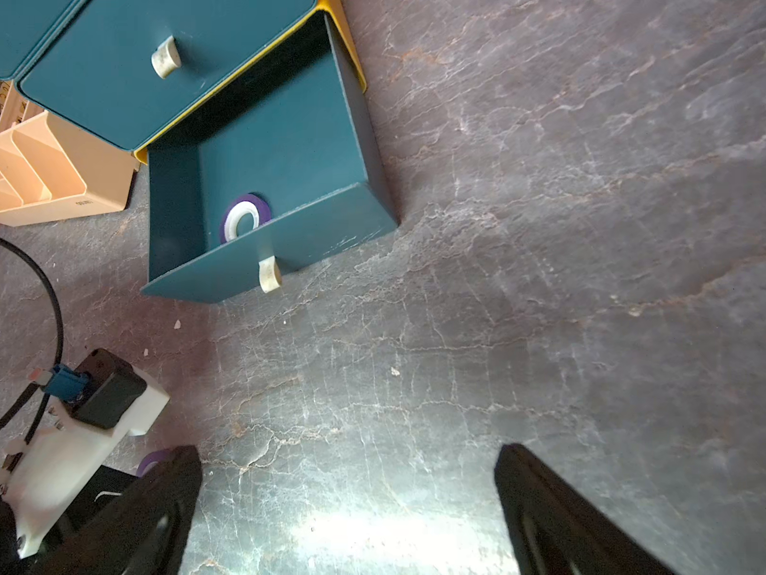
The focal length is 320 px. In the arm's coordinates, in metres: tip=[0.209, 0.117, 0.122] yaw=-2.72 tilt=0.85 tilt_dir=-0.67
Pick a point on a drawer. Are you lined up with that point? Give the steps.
Drawer: pixel (276, 140)
Going straight down, the gripper lands at: (432, 422)
Error right in the image: about -0.123 m
Error up in the image: about 0.216 m
Image right, in the arm's axes = (cos(yaw), sin(yaw)) = (cos(-2.72), sin(-2.72)) = (-0.912, -0.409)
Image up, in the arm's axes = (-sin(yaw), cos(yaw)) = (0.409, -0.912)
Move = error right * image right + error up * image up = -0.123 * (-0.912, -0.409) + 0.216 * (0.409, -0.912) = (0.201, -0.147) m
Target = tip + move = (0.209, 0.117) + (0.201, -0.147) = (0.410, -0.030) m
Distance to move = sqrt(0.201^2 + (-0.147)^2) = 0.249 m
Lined up (within 0.02 m)? 0.249 >= 0.02, so no
